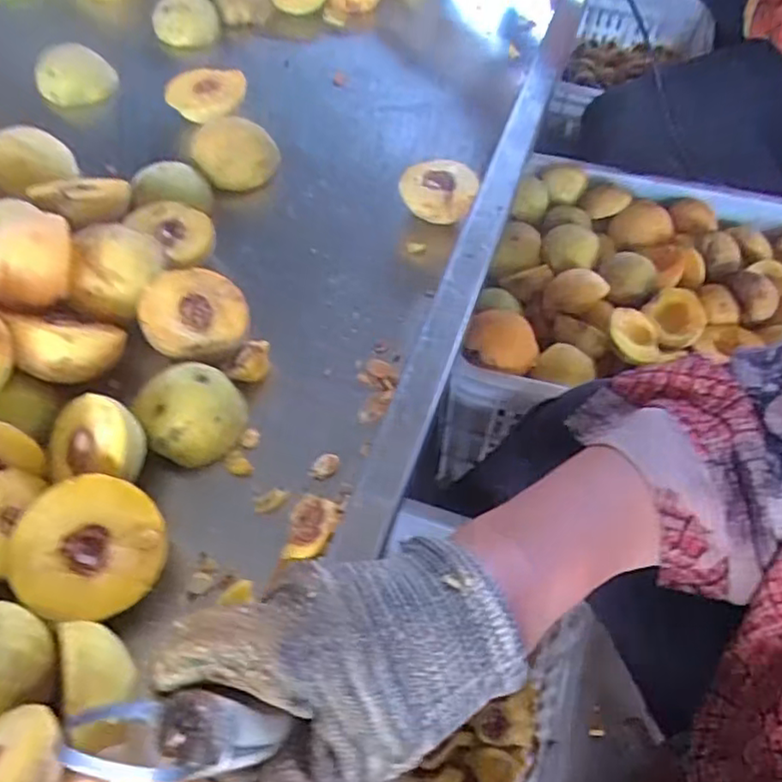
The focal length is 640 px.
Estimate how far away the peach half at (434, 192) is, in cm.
53.3
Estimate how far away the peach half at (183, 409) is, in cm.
40.3
